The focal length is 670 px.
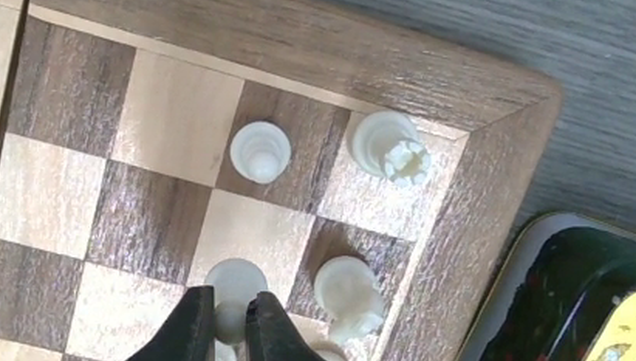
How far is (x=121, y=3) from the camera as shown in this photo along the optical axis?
168 millimetres

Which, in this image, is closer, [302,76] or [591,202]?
[302,76]

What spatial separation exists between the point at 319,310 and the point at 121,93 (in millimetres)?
83

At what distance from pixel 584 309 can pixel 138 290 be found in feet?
0.396

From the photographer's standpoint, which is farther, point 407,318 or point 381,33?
point 407,318

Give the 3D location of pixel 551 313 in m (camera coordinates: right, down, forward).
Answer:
(0.064, 0.037, 0.193)

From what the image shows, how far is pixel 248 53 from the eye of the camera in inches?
6.90

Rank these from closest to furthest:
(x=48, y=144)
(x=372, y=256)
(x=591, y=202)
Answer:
(x=48, y=144)
(x=372, y=256)
(x=591, y=202)

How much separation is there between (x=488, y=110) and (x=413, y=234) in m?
0.039

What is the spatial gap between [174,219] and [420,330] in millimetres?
80

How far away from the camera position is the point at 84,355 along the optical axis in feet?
0.625

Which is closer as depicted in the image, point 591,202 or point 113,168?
point 113,168

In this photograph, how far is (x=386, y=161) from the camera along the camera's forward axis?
161 millimetres

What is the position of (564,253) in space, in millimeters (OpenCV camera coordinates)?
(70, 21, 201)

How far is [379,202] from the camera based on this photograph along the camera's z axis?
191 millimetres

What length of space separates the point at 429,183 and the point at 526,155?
2.8 centimetres

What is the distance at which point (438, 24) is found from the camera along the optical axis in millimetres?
206

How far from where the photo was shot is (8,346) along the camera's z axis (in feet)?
0.612

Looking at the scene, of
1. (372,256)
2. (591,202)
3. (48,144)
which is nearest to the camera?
(48,144)

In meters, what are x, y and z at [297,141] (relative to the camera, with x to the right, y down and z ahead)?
(-0.006, -0.010, 0.183)

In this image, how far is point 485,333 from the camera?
219mm

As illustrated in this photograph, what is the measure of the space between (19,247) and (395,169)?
106mm

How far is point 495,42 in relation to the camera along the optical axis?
0.209 metres
